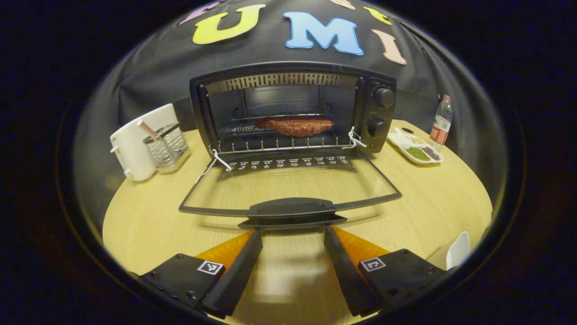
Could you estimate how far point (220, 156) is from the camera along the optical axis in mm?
270

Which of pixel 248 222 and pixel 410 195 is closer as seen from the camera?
pixel 248 222

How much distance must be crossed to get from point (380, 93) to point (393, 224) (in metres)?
0.23

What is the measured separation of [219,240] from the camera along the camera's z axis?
0.15 meters

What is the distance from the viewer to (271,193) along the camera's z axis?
0.21 m

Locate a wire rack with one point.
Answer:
(165, 144)

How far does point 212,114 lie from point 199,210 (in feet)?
0.61

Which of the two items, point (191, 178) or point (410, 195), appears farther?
point (191, 178)

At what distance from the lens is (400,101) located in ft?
1.71

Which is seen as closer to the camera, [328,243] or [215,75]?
[328,243]

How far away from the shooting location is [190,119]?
1.594 feet

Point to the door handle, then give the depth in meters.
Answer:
[291,209], 0.137 meters

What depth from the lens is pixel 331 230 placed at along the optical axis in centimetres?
12.8

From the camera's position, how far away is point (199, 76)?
15.2 centimetres

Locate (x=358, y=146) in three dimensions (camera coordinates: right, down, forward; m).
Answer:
(0.137, -0.041, 0.257)

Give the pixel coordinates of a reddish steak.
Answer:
[295,125]

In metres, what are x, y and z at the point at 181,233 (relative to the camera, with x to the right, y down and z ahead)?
(-0.159, 0.115, 0.146)

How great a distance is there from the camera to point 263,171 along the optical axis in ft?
0.85

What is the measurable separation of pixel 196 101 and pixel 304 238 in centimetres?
27.8

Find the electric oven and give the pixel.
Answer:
(292,108)

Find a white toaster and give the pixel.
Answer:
[135, 144]

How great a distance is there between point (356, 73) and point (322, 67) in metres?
0.06

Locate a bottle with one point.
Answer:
[442, 121]
